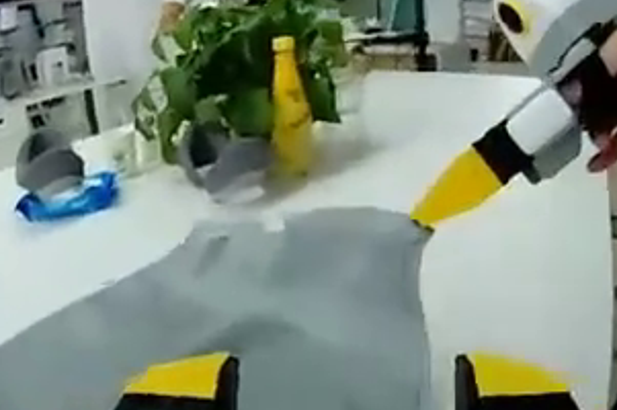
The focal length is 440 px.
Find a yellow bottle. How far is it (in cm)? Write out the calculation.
Location: (279, 103)
Opposite edges: (291, 173), (294, 39)
Apparent size = √((294 − 291)² + (173 − 39)²) = 134 px
Real size ≈ 19.8 cm
Distance = focal length × real size ÷ apparent size = 440 × 19.8 ÷ 134 = 65.0 cm
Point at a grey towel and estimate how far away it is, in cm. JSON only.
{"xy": [275, 318], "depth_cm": 33.7}
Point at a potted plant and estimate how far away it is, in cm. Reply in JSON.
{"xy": [224, 72], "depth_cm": 60.8}
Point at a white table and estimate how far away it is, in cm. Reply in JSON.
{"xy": [542, 257], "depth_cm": 40.1}
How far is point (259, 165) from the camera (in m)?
0.58
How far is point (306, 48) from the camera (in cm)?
66.6
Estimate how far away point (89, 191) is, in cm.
55.4
